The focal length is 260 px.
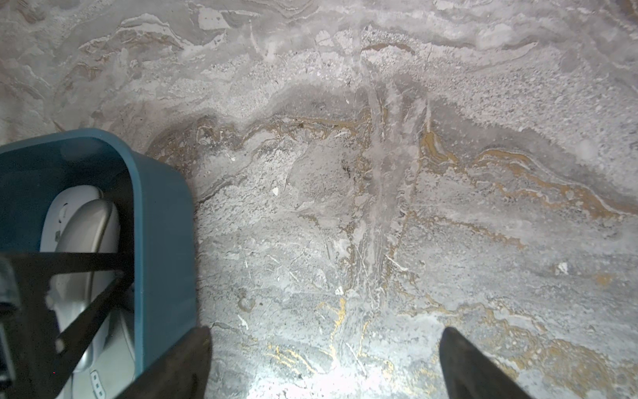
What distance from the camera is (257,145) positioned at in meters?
0.220

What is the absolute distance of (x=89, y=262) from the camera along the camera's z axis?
166 mm

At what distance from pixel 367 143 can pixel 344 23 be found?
0.096 metres

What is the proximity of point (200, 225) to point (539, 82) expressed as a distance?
27.6 cm

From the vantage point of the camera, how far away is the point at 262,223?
214mm

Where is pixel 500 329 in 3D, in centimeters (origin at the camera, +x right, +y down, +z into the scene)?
(11.9, 7.9, 17.0)

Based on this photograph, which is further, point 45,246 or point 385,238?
point 45,246

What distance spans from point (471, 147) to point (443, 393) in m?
0.157

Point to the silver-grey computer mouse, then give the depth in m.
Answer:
(87,225), 0.198 m

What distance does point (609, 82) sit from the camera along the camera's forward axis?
163mm

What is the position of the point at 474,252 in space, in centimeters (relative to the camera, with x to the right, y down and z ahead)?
(10.6, 3.3, 17.6)

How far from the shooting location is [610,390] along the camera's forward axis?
0.154 metres

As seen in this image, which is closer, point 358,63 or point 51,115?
point 358,63

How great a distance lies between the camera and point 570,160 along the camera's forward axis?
16.6 cm

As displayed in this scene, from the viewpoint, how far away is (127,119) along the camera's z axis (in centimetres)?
25.4

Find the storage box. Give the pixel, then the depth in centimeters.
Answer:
[159, 244], 17.5 centimeters

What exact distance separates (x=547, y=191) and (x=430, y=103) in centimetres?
9.5

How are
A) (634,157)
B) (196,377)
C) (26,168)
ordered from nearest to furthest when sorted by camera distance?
(196,377) < (634,157) < (26,168)

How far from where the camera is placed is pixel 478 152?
0.179 m
